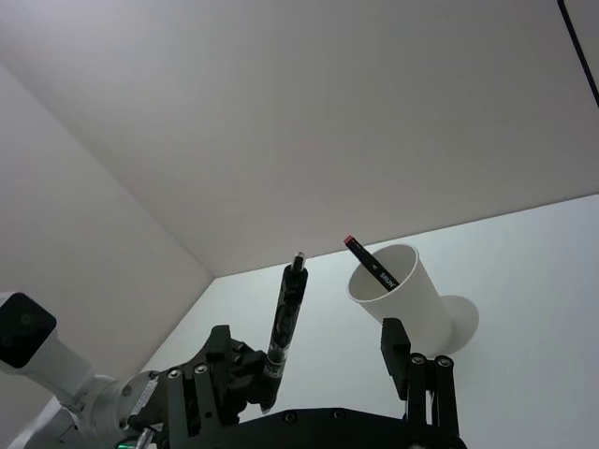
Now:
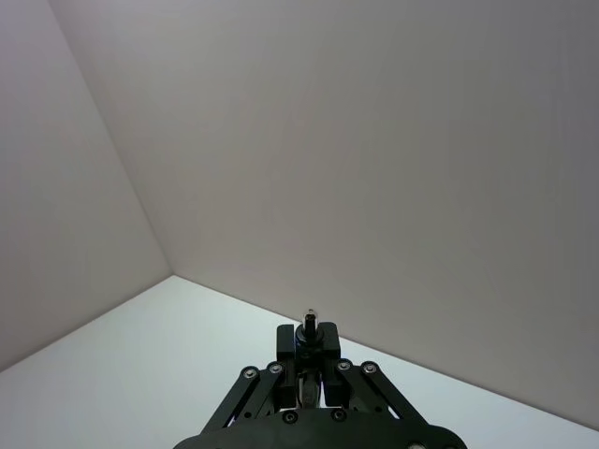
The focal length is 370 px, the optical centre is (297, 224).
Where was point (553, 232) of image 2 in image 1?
[451, 97]
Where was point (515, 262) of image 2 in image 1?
[441, 127]
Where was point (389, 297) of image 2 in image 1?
[381, 196]
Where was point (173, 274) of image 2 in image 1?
[215, 278]
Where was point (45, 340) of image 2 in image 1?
[140, 363]
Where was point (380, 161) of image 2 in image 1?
[336, 104]
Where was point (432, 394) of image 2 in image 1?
[435, 244]
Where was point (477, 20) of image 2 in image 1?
out of view
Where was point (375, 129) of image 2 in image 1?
[325, 84]
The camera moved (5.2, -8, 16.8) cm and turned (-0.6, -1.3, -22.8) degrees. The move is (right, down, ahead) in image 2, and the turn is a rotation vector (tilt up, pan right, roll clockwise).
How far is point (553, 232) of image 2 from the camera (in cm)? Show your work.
Same point in image 1: (451, 97)
Lens distortion: small
Corrected for the turn = (451, 97) rotated by (0.6, 1.3, 22.8) degrees = (500, 164)
Parallax in y = 164 - 232 = -68 px
Pixels from centre = 164 - 224 = -60 px
Depth = (focal length * move down - pixels from centre * move ahead) / parallax = (370 * (-8) - (-60) * 16.8) / (-68) = (-2960 - (-1008)) / (-68) = -1952 / (-68) = 28.7 cm
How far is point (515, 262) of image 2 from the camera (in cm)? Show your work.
Same point in image 1: (441, 127)
Lens distortion: small
Corrected for the turn = (441, 127) rotated by (0.6, 1.3, 22.8) degrees = (478, 188)
Parallax in y = 188 - 262 = -74 px
Pixels from centre = 188 - 224 = -36 px
Depth = (focal length * move down - pixels from centre * move ahead) / parallax = (370 * (-8) - (-36) * 16.8) / (-74) = (-2960 - (-604.8)) / (-74) = -2355.2 / (-74) = 31.8 cm
